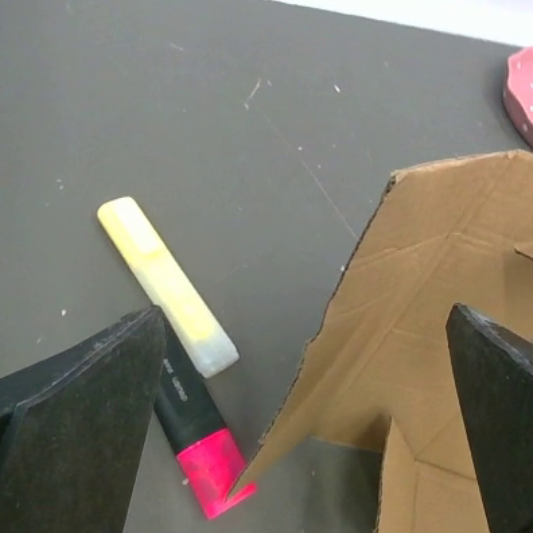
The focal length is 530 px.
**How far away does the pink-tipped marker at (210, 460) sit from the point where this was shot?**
Approx. 23.8 centimeters.

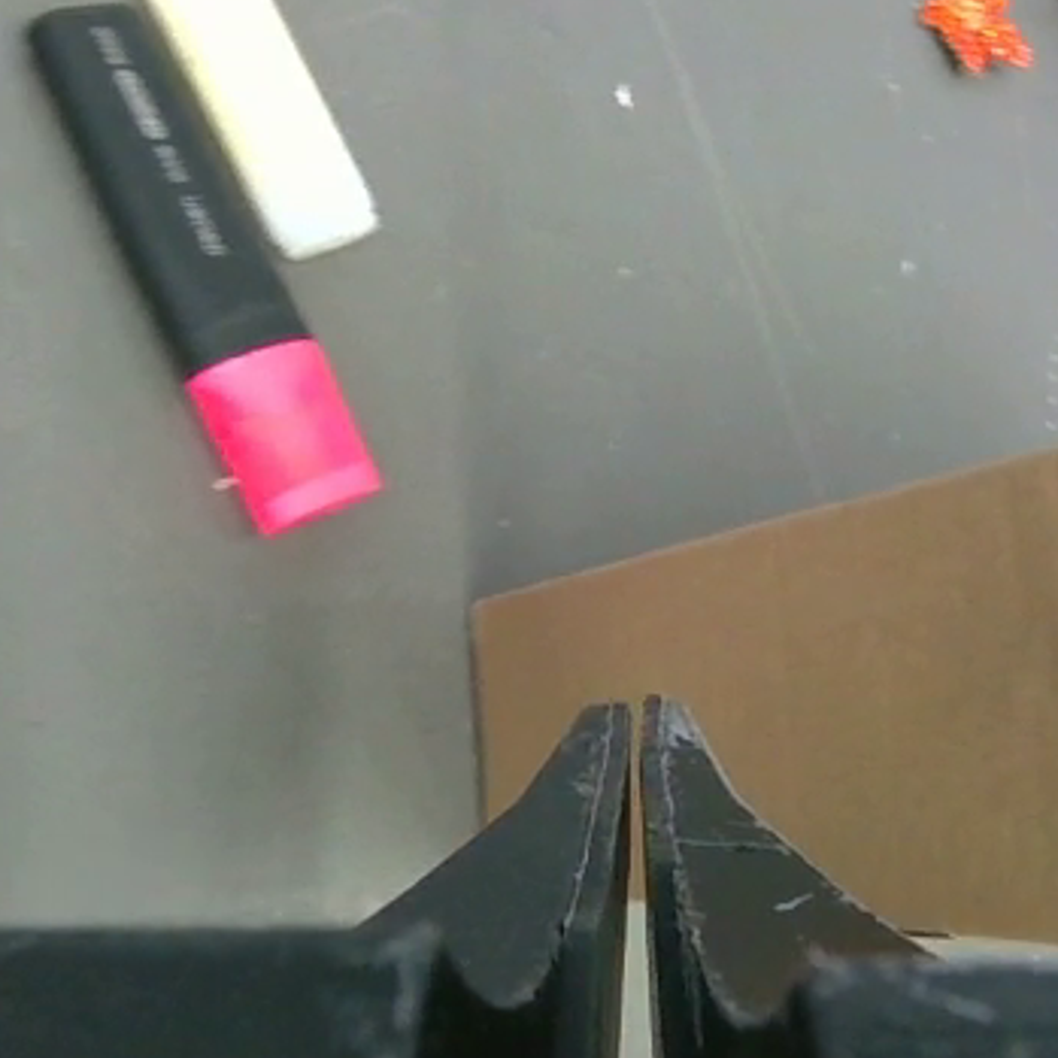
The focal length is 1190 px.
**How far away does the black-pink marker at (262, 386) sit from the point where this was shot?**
Approx. 22.3 centimeters.

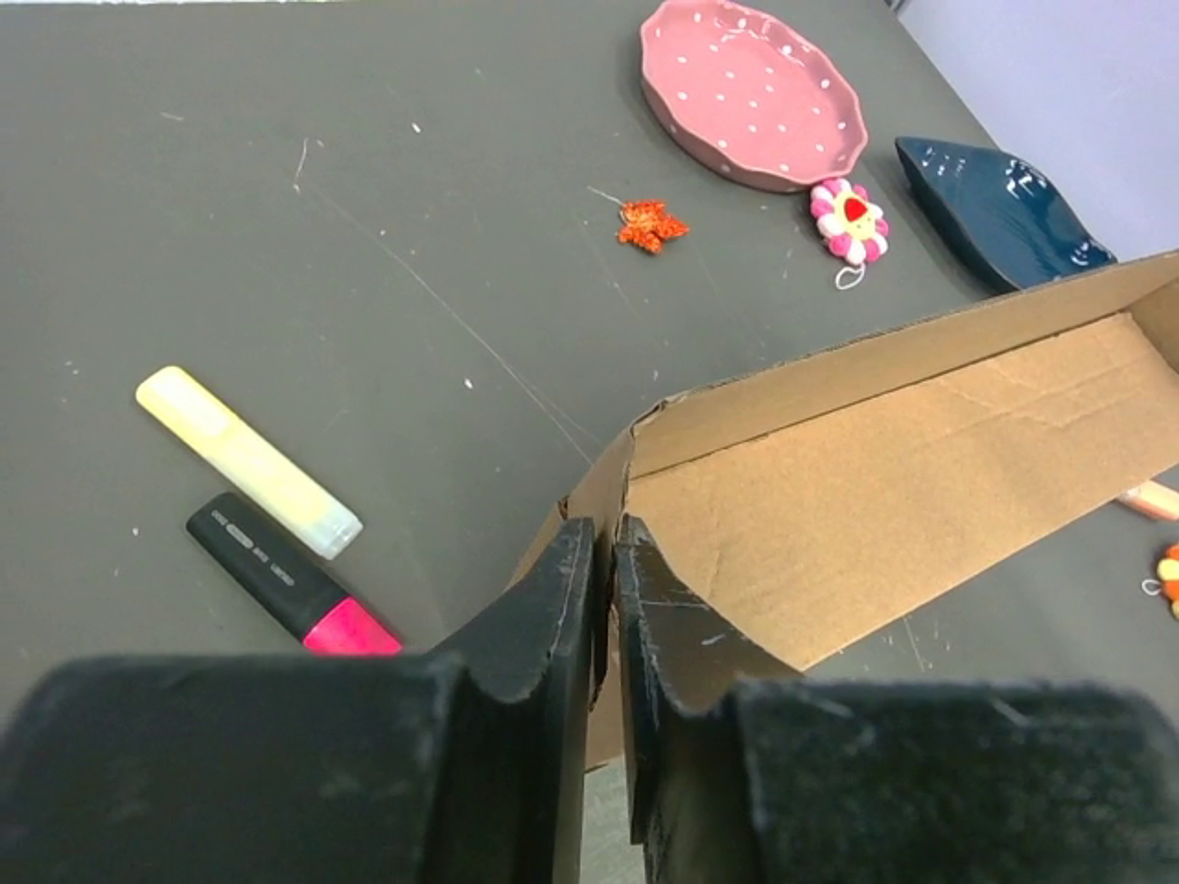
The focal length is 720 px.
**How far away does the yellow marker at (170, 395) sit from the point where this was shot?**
Approx. 31.8 centimeters.

